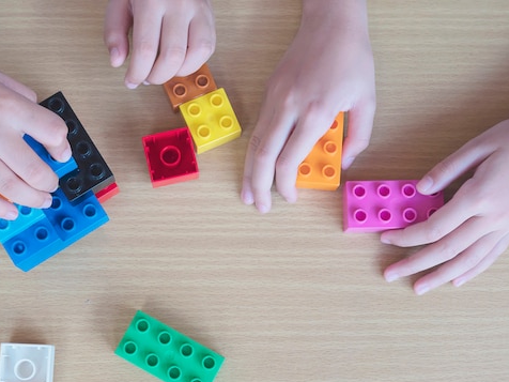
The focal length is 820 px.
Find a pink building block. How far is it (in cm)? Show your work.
Location: (386, 205)
Endpoints: (343, 207), (443, 202)
Size in pixels = √((443 − 343)² + (207 − 202)²) = 100 px
Actual size ≈ 6.5 cm
Depth = focal length × actual size ÷ size in pixels = 820 × 6.5 ÷ 100 = 53.3 cm
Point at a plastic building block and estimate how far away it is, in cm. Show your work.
Location: (80, 153)
Endpoints: (59, 91), (91, 189)
Size in pixels = √((91 − 59)² + (189 − 91)²) = 103 px
Actual size ≈ 6.4 cm
Depth = focal length × actual size ÷ size in pixels = 820 × 6.4 ÷ 103 = 51.0 cm
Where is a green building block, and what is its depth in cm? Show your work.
Location: (169, 355)
Endpoints: (126, 331), (213, 380)
Size in pixels = √((213 − 126)² + (380 − 331)²) = 100 px
Actual size ≈ 6.2 cm
Depth = focal length × actual size ÷ size in pixels = 820 × 6.2 ÷ 100 = 50.8 cm
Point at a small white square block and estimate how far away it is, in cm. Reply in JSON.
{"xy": [26, 369], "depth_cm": 50.9}
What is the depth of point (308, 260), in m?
0.531
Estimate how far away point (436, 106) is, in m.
0.559
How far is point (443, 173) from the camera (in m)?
0.529
